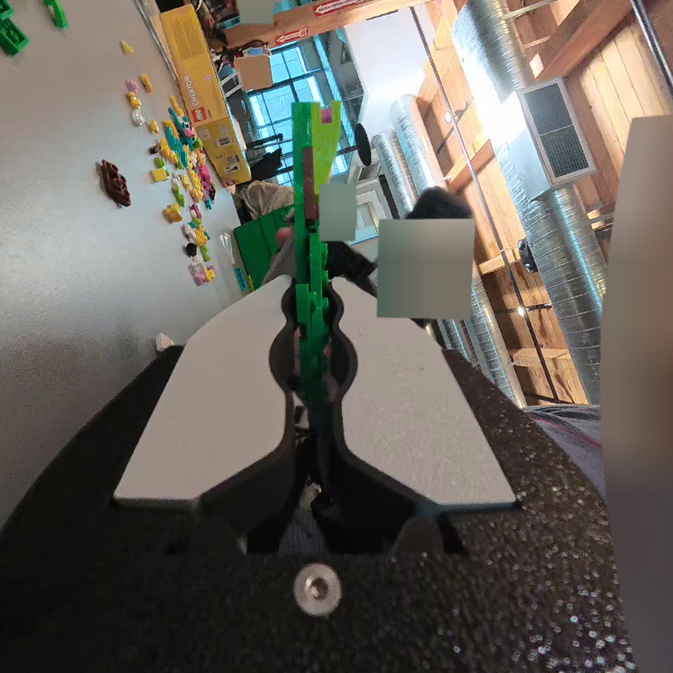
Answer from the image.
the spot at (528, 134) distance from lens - 103.3 inches.
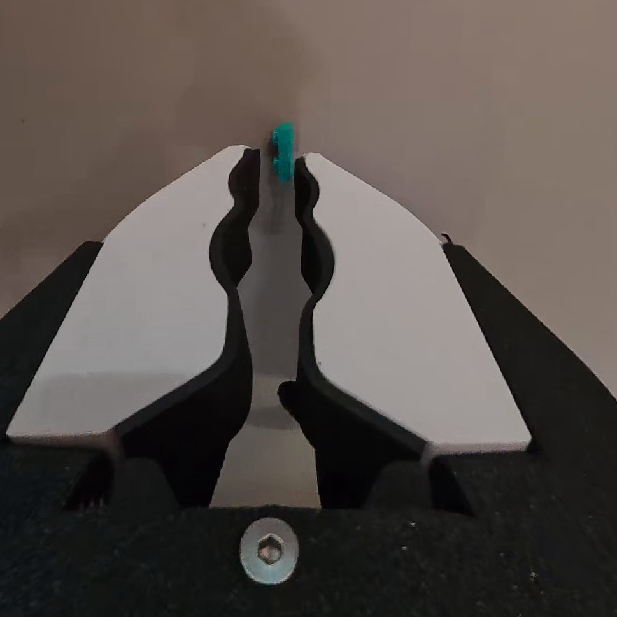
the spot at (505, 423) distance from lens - 2.8 inches.
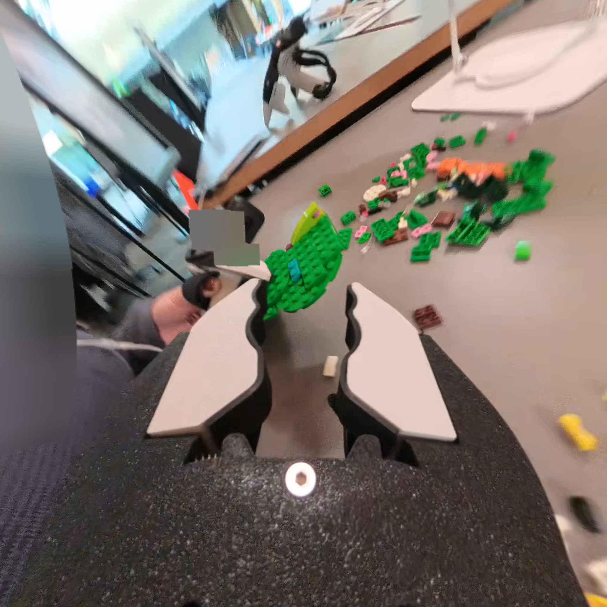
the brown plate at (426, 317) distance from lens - 7.5 inches.
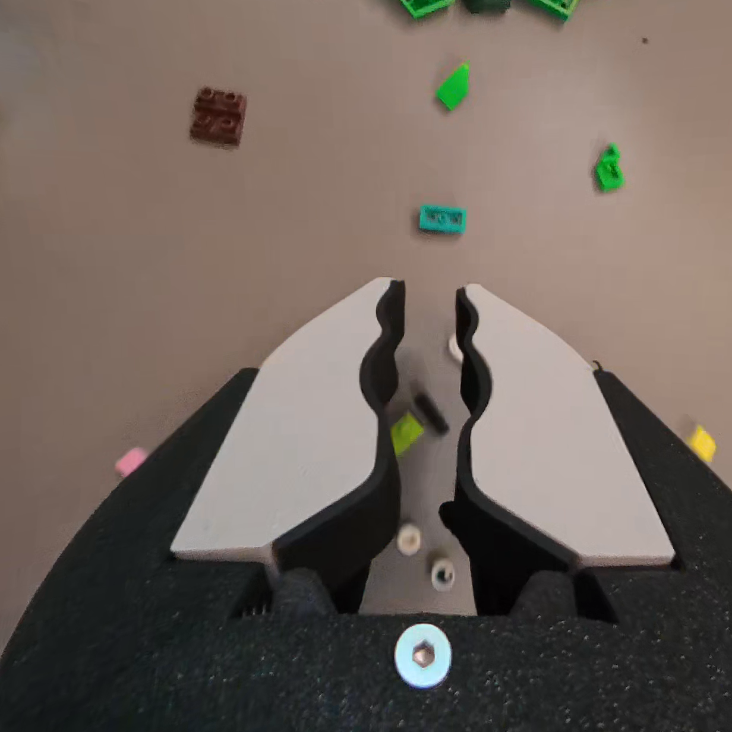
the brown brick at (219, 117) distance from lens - 6.6 inches.
